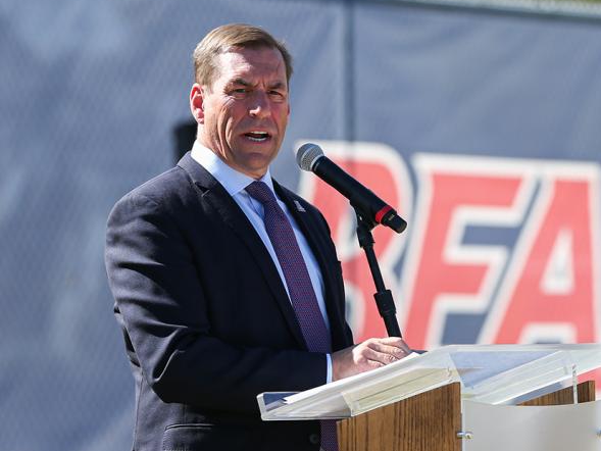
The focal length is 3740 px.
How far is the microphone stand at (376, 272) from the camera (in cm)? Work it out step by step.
Edge pixels: (360, 213), (394, 337)
True size ≈ 25.3 cm
Apparent size = sqrt((394 - 360)^2 + (337 - 213)^2) = 129 px
Depth = focal length * true size / apparent size = 3740 * 25.3 / 129 = 733.5 cm
